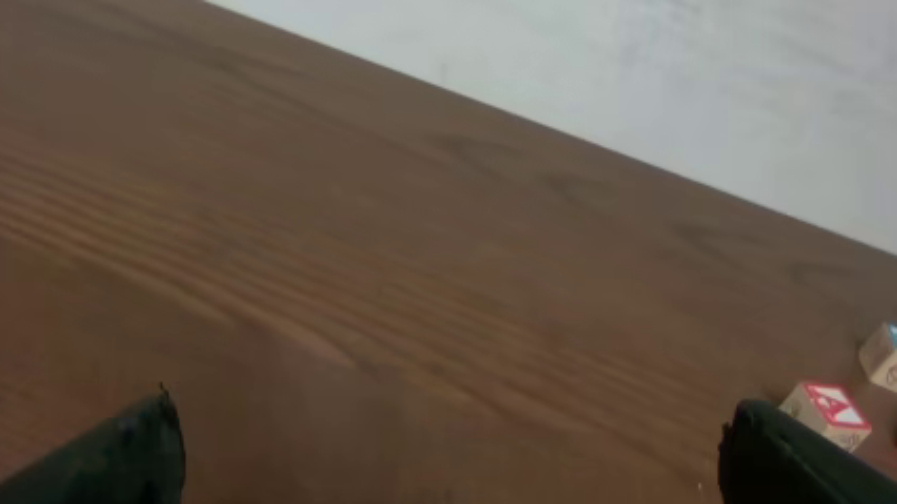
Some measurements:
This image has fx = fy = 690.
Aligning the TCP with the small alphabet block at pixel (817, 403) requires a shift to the right.
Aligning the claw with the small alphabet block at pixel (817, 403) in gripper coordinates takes 190 mm to the right and 185 mm down.
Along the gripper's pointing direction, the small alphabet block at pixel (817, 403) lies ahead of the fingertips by 201 mm.
